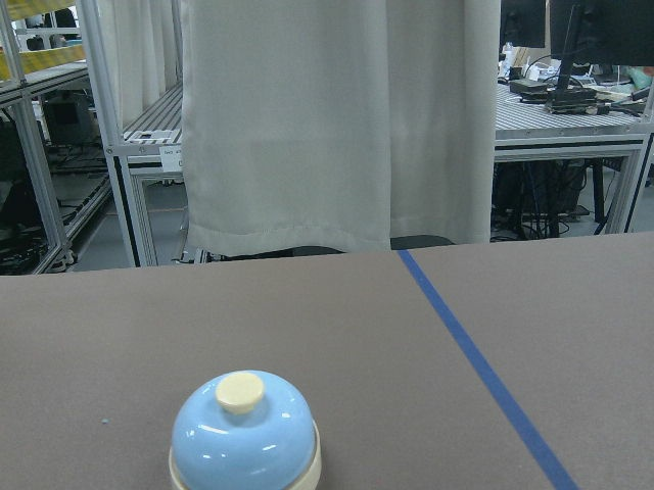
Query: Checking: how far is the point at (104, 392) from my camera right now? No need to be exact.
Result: 26 centimetres
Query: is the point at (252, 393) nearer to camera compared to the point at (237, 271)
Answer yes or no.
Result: yes
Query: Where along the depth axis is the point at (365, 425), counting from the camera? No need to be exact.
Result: 24 centimetres
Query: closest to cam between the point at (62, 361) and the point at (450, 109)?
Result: the point at (62, 361)
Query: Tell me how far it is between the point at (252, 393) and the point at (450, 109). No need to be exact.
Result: 87 centimetres
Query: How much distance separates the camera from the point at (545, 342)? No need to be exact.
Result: 29 centimetres
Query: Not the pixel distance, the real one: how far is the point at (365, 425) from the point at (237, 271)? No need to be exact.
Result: 19 centimetres
